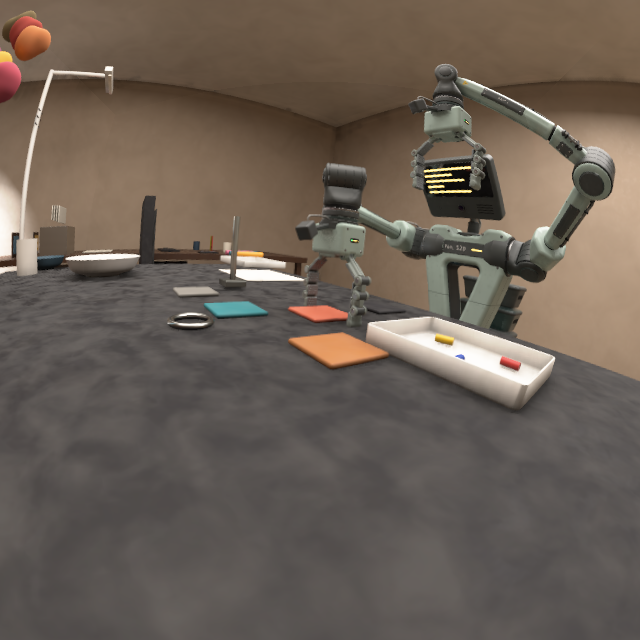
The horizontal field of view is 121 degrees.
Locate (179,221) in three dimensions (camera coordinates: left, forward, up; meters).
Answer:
(1.576, 3.030, 1.105)

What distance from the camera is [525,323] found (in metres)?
2.111

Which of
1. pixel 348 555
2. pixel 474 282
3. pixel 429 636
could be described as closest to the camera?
pixel 429 636

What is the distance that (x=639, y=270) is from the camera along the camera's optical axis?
4.173 ft

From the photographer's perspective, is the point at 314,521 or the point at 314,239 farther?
the point at 314,239

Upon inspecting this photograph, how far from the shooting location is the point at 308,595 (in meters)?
0.082

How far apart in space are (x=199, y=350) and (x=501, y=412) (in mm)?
316

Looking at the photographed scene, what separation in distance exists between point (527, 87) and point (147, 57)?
353.7 cm

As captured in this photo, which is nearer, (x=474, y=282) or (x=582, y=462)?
(x=582, y=462)

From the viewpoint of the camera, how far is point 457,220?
2.562 meters

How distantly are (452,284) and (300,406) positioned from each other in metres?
0.824

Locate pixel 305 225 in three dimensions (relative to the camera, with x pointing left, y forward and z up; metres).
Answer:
(0.021, 0.429, 0.138)

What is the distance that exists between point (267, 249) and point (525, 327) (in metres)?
3.052

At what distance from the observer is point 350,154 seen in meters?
3.659

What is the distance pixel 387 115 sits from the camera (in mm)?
3059

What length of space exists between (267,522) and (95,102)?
12.769 feet

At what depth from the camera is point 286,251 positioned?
3.939 m

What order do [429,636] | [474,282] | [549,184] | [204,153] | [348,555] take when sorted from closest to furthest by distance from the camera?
1. [429,636]
2. [348,555]
3. [474,282]
4. [549,184]
5. [204,153]

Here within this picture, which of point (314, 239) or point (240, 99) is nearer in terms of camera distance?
point (314, 239)

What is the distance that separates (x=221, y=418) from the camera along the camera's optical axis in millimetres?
199

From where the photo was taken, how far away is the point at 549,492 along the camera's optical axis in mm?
131

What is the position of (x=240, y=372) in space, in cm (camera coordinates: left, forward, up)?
(7.5, 27.7, -5.0)

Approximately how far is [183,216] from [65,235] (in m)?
1.553
